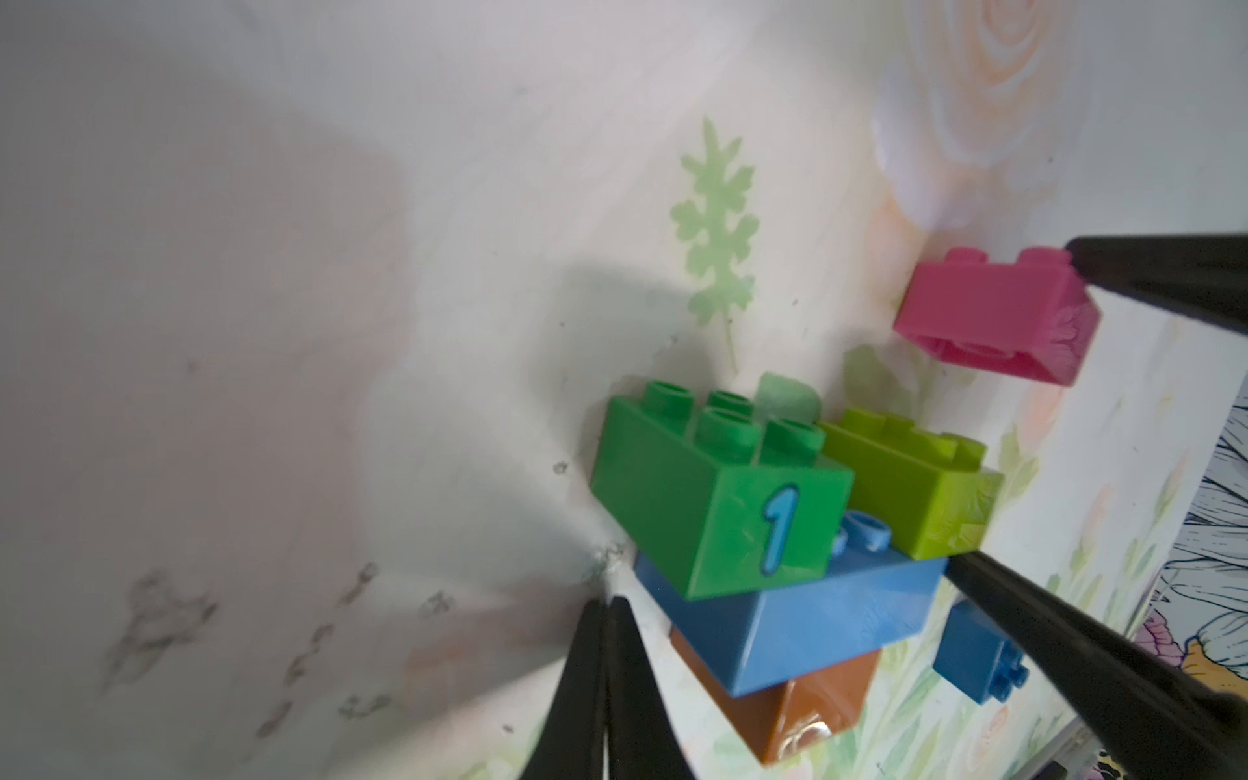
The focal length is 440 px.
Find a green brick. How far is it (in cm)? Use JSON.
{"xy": [691, 472], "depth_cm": 6.6}
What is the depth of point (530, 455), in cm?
8.1
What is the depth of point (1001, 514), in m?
0.199
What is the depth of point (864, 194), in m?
0.106
